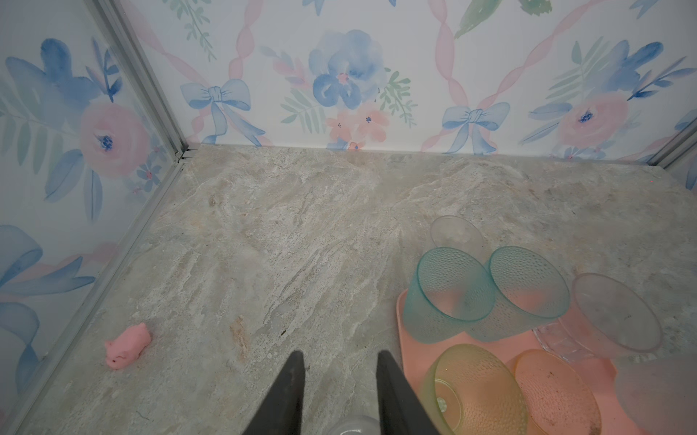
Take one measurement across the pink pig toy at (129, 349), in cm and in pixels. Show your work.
True size ≈ 3.4 cm
Opposite edges: (120, 335), (136, 360)
Size in pixels = √((136 - 120)² + (360 - 335)²) = 30 px
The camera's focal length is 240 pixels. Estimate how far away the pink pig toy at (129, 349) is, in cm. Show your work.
Distance from the camera = focal length × true size / size in pixels = 240 × 3.4 / 30 = 27.2 cm
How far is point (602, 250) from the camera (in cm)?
43.5
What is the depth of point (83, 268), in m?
0.394
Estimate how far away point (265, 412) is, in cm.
6.5
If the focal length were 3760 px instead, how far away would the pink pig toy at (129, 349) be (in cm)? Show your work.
Distance from the camera = focal length × true size / size in pixels = 3760 × 3.4 / 30 = 426.1 cm
